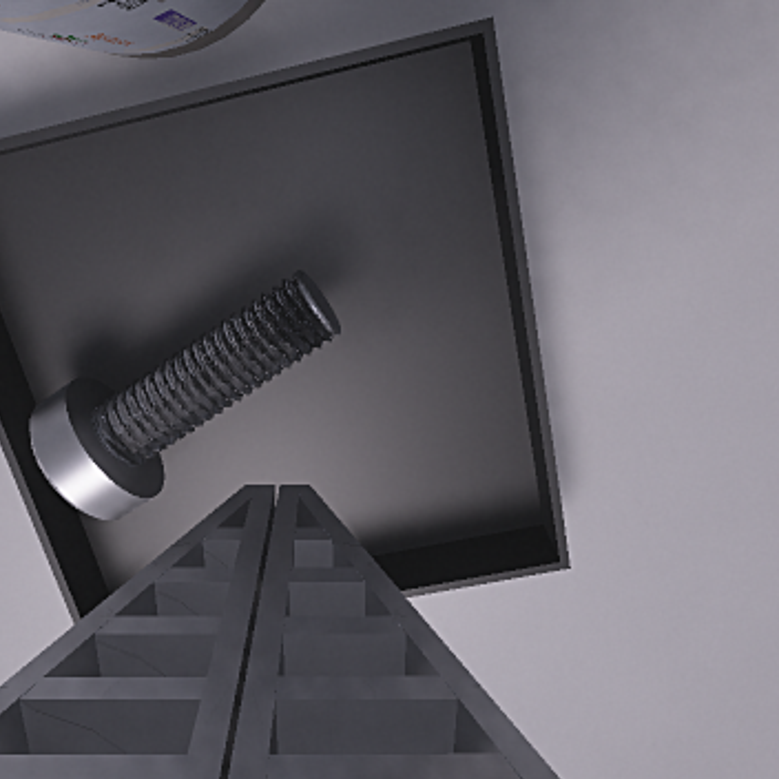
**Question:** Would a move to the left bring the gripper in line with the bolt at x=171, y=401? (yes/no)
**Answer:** Yes

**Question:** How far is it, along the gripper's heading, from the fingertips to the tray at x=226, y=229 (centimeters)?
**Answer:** 6.3 cm more.

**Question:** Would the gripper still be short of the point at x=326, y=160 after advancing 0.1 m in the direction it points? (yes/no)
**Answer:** No

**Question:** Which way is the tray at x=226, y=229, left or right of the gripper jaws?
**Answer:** Easy: left.

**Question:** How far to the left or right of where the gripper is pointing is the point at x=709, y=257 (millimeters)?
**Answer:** Approximately 90 mm right.

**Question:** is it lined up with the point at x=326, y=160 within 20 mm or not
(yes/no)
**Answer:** No

